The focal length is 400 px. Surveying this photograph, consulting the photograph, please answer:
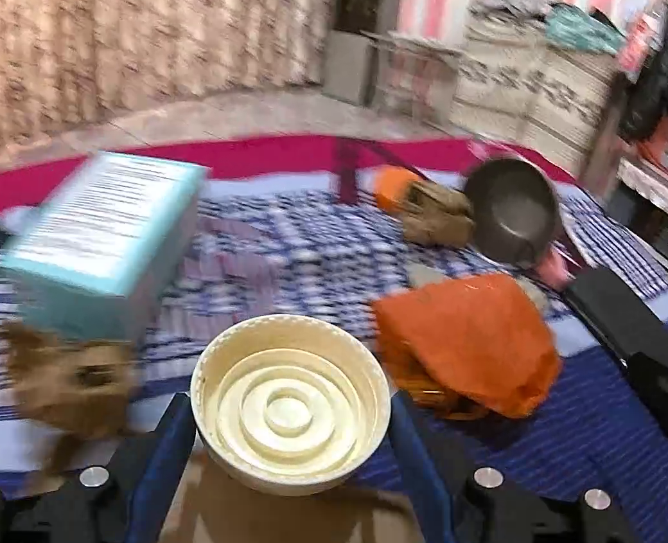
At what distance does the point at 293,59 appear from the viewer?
253.1cm

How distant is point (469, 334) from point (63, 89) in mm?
2209

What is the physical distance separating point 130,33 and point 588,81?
90.98 inches

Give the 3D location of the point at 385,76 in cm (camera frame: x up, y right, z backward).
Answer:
(131.5, 37.0, -244.0)

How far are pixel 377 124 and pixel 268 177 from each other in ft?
7.039

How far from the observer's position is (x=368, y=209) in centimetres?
28.3

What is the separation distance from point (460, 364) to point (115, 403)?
142 millimetres

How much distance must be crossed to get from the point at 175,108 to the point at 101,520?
2422 millimetres

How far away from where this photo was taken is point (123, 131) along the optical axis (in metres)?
1.744

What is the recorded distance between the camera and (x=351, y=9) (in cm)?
228.2

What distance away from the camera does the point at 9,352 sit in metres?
0.102

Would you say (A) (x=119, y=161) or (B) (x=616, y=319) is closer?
(A) (x=119, y=161)

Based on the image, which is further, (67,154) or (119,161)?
(67,154)

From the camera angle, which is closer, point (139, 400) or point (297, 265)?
point (139, 400)

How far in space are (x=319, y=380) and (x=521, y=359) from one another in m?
0.104

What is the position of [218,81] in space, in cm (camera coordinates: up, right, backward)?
(123.2, -70.3, -227.0)

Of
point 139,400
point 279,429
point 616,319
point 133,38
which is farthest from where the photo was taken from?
point 133,38

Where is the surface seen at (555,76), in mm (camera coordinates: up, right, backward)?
(940, 1081, -1520)

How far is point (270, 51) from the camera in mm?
2377

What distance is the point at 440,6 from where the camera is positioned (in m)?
2.139

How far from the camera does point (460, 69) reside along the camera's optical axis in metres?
1.858

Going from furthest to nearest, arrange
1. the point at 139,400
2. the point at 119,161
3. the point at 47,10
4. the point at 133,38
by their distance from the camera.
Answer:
the point at 133,38 → the point at 47,10 → the point at 119,161 → the point at 139,400

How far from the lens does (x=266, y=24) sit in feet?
7.300
